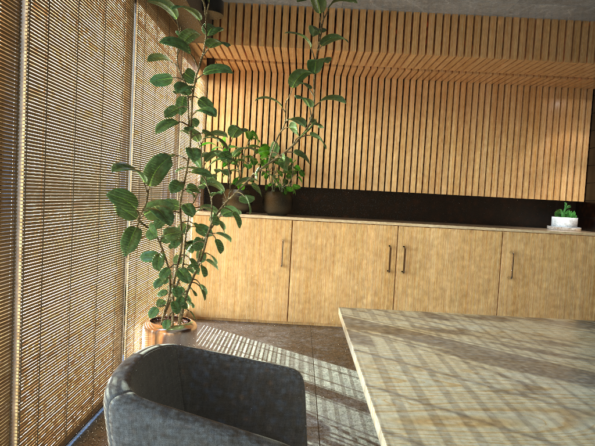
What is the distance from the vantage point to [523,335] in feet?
7.85

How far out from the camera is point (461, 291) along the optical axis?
604 cm

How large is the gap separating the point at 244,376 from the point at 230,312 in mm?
4119

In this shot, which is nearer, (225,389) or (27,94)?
(225,389)

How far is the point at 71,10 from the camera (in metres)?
2.72

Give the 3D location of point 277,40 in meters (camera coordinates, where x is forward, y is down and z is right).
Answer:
(5.38, -1.90, -0.21)

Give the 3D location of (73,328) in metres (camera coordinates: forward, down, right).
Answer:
(2.96, 0.61, -1.29)

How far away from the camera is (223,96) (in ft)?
21.5

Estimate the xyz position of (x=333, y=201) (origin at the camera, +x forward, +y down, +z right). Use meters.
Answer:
(6.80, -0.29, 0.47)

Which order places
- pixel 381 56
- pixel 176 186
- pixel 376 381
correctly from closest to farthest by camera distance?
pixel 376 381 → pixel 176 186 → pixel 381 56

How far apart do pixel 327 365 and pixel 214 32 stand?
2963 mm

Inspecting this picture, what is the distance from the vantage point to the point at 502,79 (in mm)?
6263

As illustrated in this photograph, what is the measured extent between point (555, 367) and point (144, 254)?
297 centimetres

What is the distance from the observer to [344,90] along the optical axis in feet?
21.4

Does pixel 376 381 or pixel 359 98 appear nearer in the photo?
pixel 376 381

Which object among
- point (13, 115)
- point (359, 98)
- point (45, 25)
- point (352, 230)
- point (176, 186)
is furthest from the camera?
point (359, 98)

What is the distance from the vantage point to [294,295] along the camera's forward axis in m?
6.06

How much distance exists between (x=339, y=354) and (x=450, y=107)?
3490 millimetres

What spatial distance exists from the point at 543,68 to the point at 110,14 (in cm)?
460

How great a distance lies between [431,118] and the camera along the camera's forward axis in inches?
257

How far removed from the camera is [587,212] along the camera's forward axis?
21.4 ft

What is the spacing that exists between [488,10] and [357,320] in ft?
13.4

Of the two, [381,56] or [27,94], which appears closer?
[27,94]
